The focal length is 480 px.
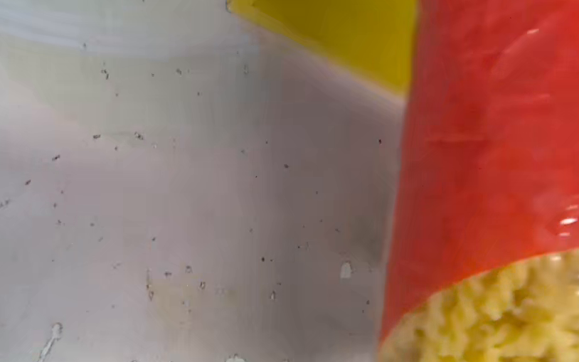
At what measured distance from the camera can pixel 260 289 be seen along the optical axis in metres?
0.27

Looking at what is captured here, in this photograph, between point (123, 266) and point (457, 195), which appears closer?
point (457, 195)

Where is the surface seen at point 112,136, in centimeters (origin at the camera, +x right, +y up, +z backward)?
(-9.1, 1.9, -24.7)

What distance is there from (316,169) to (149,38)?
0.13 m

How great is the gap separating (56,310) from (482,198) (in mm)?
181

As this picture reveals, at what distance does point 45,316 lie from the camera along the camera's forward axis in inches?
8.01

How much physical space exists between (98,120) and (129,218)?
0.163 feet

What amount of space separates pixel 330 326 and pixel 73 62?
7.81 inches

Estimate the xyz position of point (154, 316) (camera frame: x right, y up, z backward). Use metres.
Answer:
(-0.066, -0.063, -0.230)

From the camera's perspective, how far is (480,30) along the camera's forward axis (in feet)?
0.43

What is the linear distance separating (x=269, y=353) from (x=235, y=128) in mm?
126

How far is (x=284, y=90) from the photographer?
326 mm

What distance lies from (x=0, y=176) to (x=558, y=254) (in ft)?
0.71

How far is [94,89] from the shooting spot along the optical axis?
9.85 inches

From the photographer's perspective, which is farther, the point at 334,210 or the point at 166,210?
the point at 334,210

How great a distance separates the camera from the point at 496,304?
11.4cm

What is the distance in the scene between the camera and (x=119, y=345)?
21.6 cm

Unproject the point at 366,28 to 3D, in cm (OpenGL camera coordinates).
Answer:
(5.9, 10.6, -38.1)

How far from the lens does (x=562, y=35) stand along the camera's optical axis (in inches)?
4.78

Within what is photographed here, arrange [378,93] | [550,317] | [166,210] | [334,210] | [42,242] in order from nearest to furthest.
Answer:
[550,317] → [42,242] → [166,210] → [334,210] → [378,93]

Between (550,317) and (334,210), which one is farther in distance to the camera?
(334,210)

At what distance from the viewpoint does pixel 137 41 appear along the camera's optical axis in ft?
0.90

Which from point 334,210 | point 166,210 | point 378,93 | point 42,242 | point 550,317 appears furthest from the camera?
point 378,93
